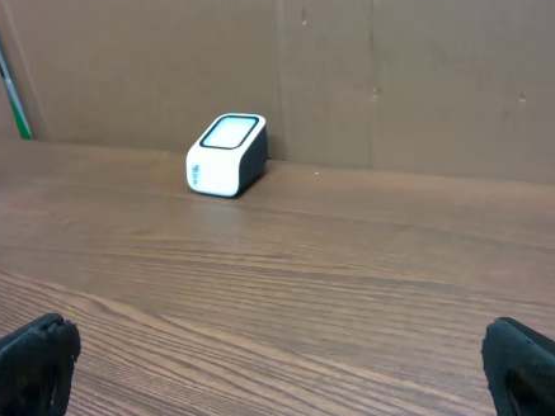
Question: What's the actual width across the scanner at pixel column 226, row 155 in cm? Number only.
Answer: 12.4

Question: Estimate, in the real 3D scene, the distance from the green-tipped rod at pixel column 1, row 61 to the scanner at pixel column 226, row 155. Use cm. Number only.
Answer: 74.3

Question: I want the one farther from the camera, the scanner at pixel column 226, row 155 or the green-tipped rod at pixel column 1, row 61.
Answer: green-tipped rod

